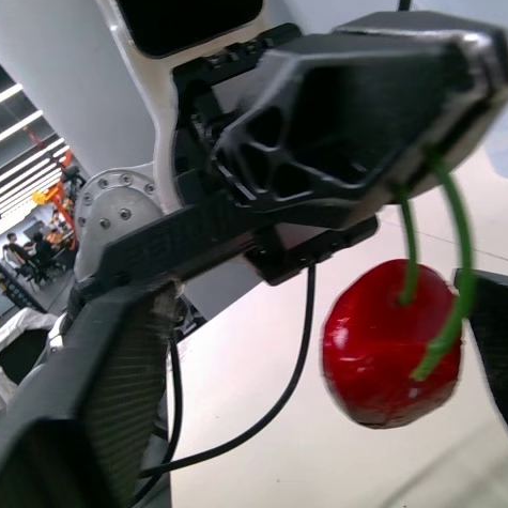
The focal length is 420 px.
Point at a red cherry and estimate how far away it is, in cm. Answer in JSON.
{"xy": [376, 337], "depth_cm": 7.7}
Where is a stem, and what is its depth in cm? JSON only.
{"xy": [441, 347], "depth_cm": 7.1}
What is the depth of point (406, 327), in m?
0.077
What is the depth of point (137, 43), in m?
0.121
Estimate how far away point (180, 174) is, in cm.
12.1
